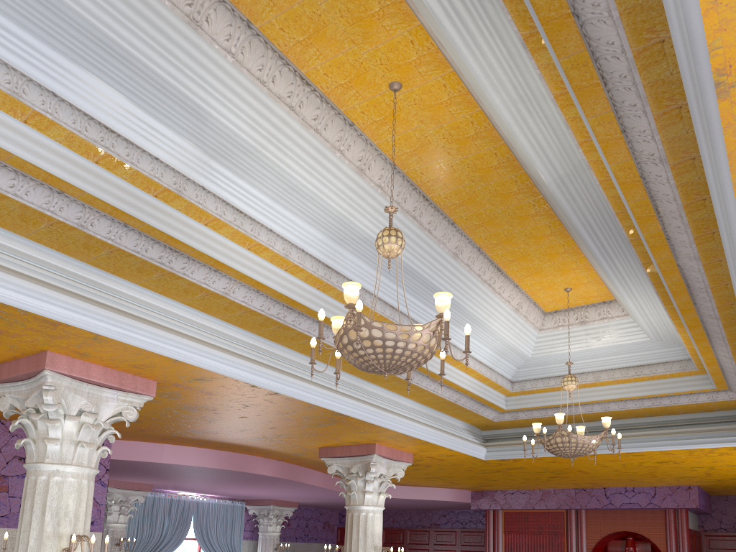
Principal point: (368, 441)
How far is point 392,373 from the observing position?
3992 millimetres

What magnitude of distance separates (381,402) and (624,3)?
18.5 ft

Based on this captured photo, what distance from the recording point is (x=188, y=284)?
4.94m

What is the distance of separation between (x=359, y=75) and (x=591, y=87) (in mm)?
1944

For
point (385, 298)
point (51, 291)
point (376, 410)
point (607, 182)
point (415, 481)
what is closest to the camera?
point (607, 182)

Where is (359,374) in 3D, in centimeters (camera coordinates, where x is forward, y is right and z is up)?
(736, -11, 80)

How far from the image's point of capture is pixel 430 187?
5480mm

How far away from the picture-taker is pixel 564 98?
3.20 metres

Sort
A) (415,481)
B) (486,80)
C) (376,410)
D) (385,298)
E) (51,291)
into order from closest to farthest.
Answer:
(486,80), (51,291), (385,298), (376,410), (415,481)

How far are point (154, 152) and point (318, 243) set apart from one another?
5.32 ft

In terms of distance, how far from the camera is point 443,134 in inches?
188

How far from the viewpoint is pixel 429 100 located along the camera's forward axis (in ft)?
14.5

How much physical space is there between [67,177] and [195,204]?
86cm

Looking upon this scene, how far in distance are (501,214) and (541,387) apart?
11.6 feet

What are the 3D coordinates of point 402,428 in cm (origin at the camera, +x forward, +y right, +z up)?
(792, 45, 16)

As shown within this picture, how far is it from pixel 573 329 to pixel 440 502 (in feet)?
26.1

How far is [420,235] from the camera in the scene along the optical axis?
19.1 feet

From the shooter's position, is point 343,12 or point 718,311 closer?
point 343,12

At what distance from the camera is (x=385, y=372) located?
393 cm

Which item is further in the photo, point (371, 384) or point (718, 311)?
point (371, 384)

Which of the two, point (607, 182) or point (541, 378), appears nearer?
point (607, 182)

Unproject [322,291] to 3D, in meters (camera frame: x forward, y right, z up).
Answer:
(5.70, -0.42, 1.39)

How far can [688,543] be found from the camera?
12659mm
